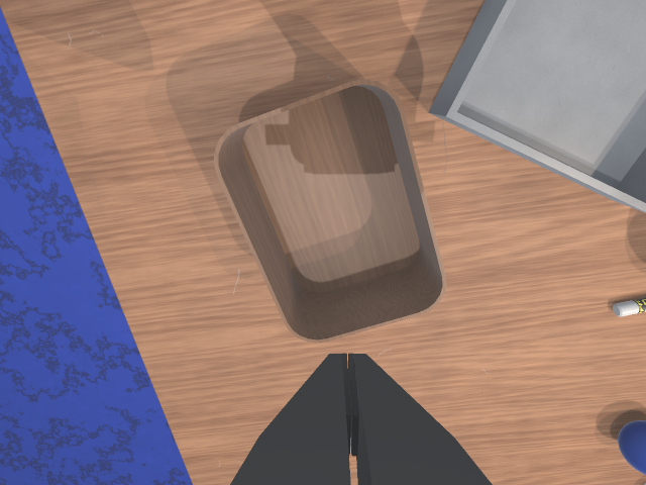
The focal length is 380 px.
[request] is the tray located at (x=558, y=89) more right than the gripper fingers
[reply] Yes.
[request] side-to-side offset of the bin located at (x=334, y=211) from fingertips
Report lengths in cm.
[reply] 0.2 left
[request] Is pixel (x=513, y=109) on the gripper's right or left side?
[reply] right
